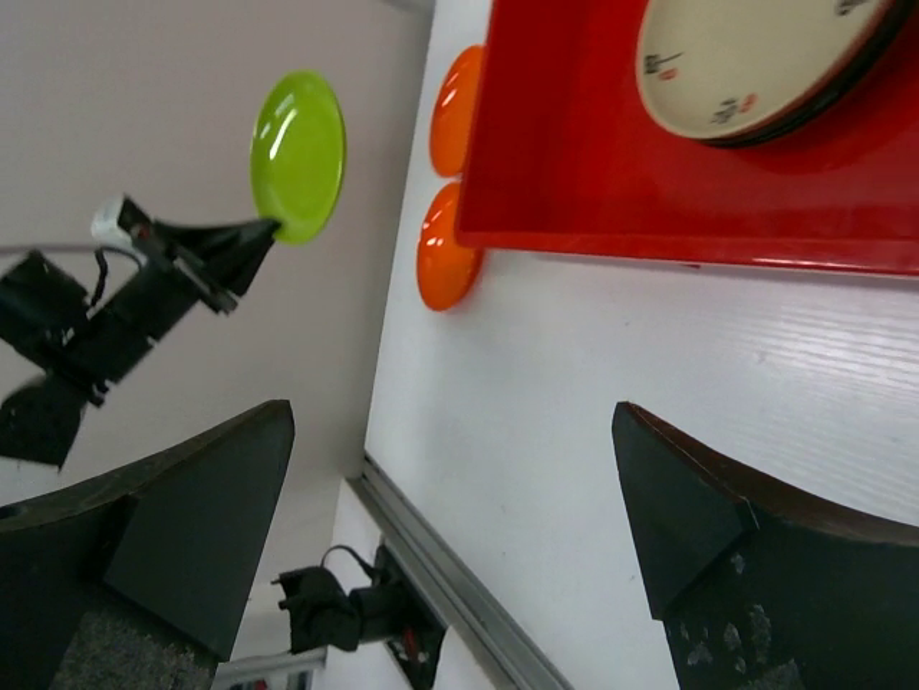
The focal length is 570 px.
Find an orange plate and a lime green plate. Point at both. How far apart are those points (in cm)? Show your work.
Orange plate: at (448, 266), depth ≈ 66.5 cm
Lime green plate: at (297, 137), depth ≈ 51.7 cm
Gap across the image ≈ 16.6 cm
Depth gap = 66.5 − 51.7 = 14.8 cm
Total distance = √(gap across the image² + depth gap²) = √(16.6² + 14.8²) = 22.2 cm
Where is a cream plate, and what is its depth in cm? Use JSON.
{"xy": [722, 65], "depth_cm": 32.7}
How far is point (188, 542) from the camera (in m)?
0.096
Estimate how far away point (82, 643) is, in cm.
7.1
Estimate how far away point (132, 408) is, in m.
0.773
